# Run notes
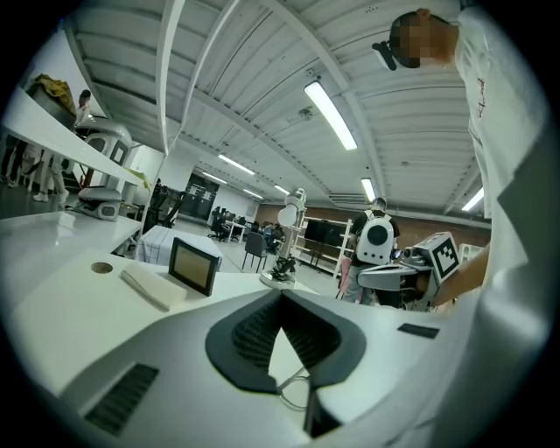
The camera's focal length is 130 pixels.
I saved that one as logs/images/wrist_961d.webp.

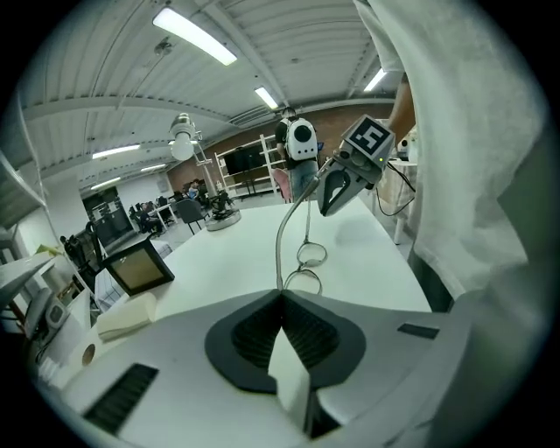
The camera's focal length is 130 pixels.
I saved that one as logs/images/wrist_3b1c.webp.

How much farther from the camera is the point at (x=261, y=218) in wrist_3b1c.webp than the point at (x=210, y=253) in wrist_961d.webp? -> 0.5 ft.
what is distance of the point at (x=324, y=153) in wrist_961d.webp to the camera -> Around 8.6 ft.
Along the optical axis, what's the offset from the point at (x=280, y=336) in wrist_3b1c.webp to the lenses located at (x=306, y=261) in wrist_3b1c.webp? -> Around 0.3 ft.
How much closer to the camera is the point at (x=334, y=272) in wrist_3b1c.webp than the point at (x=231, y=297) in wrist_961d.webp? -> 0.4 ft.
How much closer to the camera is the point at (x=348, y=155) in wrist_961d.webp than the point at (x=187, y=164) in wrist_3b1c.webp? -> 6.6 ft.
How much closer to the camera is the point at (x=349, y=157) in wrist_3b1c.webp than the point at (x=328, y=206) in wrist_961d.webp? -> 15.0 ft.
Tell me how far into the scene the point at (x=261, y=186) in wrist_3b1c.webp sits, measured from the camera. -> Around 14.7 ft.
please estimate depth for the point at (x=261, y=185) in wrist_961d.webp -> Around 16.5 ft.
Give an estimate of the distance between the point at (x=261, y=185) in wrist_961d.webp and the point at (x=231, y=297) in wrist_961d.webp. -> Around 16.4 ft.
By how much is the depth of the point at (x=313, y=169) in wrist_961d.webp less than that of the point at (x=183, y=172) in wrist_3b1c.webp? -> 3.6 ft.
